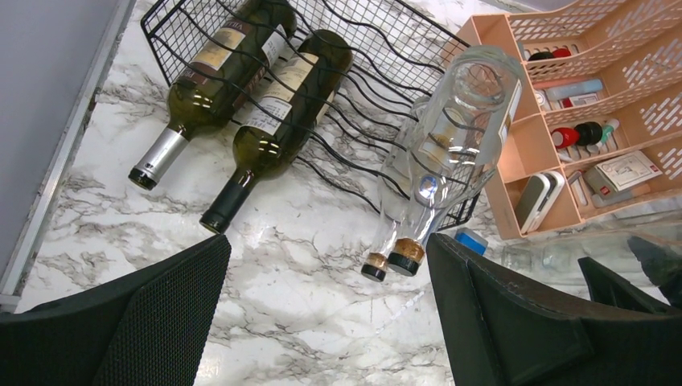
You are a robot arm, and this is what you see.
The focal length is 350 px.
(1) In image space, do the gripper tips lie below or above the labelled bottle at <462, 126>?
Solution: below
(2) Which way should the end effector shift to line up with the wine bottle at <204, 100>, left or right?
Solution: left
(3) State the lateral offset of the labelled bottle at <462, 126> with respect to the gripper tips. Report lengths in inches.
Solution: right: 4.9 inches
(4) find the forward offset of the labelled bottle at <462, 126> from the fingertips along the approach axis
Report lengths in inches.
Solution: about 7.5 inches
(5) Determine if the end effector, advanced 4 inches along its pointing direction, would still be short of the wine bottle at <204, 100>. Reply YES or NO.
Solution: YES
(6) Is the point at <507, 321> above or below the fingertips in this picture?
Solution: below
